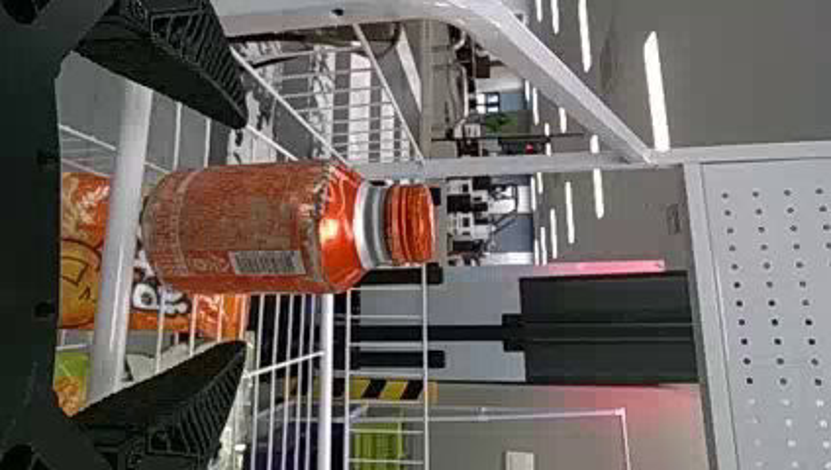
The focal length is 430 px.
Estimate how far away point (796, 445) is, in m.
0.340
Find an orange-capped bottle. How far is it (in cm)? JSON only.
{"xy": [281, 228], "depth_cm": 17.8}
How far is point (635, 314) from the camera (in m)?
1.268
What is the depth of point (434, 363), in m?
1.537
